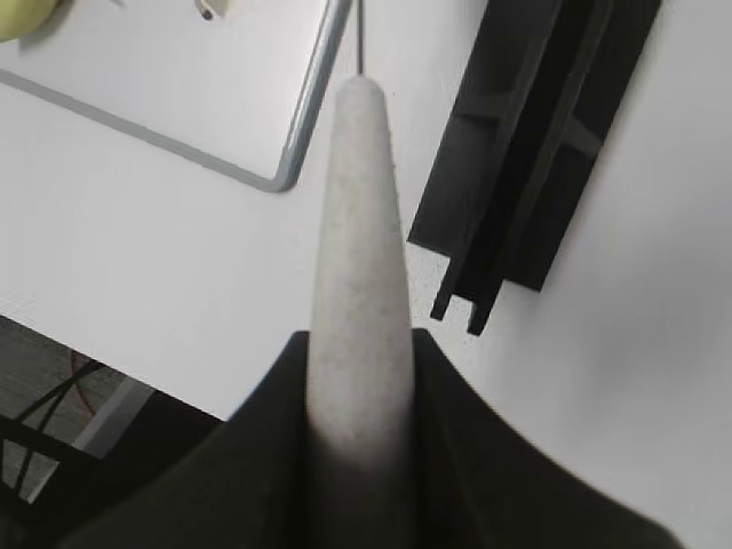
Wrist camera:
Who is nearer to the camera, point (705, 33) or point (586, 347)? Answer in JSON.
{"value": "point (705, 33)"}

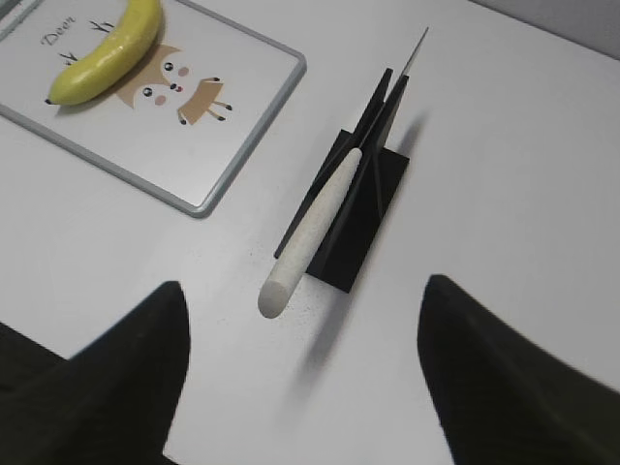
Who is nearer to the camera, point (35, 278) or point (239, 19)? Answer in JSON.
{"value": "point (35, 278)"}

